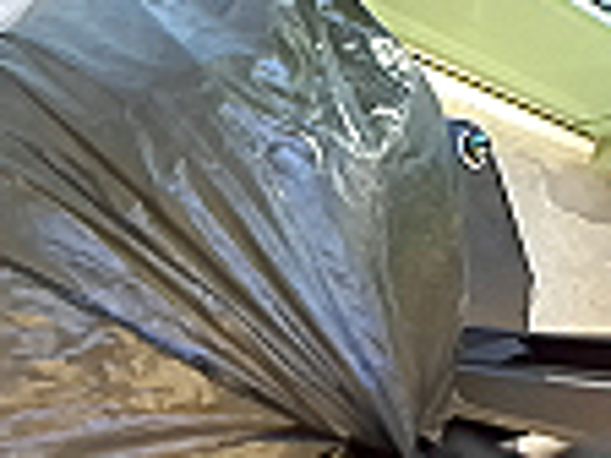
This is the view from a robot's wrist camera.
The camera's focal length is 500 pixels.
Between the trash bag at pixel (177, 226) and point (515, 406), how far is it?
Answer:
13.7cm.
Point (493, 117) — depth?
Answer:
117.6cm.
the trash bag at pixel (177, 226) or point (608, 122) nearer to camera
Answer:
The trash bag at pixel (177, 226).
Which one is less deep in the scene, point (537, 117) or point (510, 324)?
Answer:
Point (510, 324).
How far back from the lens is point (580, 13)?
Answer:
99.5cm.
